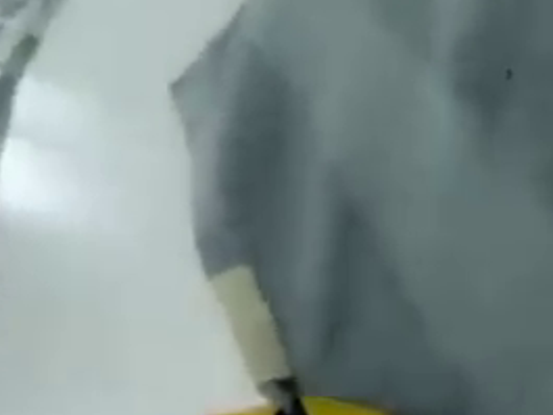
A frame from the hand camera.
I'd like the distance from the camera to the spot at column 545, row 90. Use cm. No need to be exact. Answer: 10 cm
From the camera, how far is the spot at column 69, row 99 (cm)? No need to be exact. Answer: 49 cm
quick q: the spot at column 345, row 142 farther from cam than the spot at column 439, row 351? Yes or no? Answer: Yes
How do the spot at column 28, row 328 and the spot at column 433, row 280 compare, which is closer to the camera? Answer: The spot at column 433, row 280
